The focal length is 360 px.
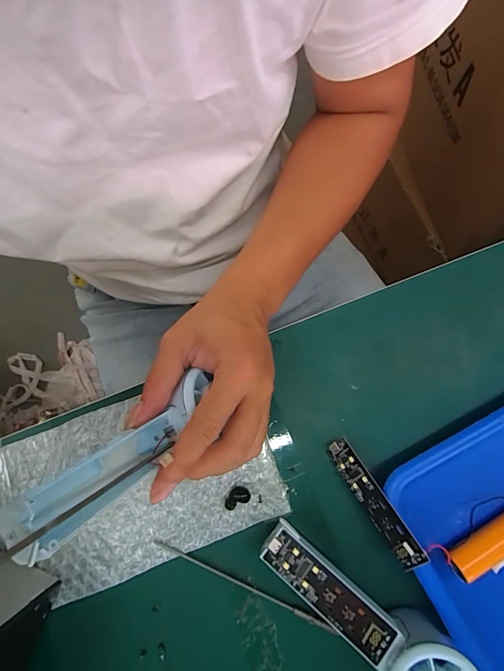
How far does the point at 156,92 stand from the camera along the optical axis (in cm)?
21.6

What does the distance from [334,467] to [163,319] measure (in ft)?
0.881

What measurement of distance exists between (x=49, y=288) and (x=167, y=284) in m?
0.866

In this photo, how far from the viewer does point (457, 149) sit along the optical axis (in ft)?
1.752

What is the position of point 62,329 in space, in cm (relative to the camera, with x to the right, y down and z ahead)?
(-55.5, -1.8, 106.9)

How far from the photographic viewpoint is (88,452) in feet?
0.925

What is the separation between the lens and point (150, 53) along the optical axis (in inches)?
7.64

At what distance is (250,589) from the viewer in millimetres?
269

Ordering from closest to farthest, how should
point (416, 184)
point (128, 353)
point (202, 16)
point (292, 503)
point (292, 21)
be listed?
point (202, 16) → point (292, 21) → point (292, 503) → point (128, 353) → point (416, 184)

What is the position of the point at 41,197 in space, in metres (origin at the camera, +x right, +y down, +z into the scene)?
(-0.149, -0.098, 0.259)

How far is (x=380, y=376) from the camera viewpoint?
11.93 inches

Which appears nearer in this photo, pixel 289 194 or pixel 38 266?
pixel 289 194

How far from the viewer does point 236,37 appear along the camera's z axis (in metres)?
0.196

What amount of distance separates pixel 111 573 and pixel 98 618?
0.029m

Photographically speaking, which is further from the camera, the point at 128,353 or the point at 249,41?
the point at 128,353

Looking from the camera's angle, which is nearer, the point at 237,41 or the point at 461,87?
the point at 237,41

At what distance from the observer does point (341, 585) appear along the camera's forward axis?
0.238 m

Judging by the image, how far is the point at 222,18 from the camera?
187mm

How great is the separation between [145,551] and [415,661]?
18.7cm

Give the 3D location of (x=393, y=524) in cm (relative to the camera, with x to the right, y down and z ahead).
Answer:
(9.7, 13.0, 25.0)

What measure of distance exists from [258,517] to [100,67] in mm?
308

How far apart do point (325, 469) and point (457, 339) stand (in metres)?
0.155

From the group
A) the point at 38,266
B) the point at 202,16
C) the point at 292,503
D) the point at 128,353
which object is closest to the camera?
the point at 202,16
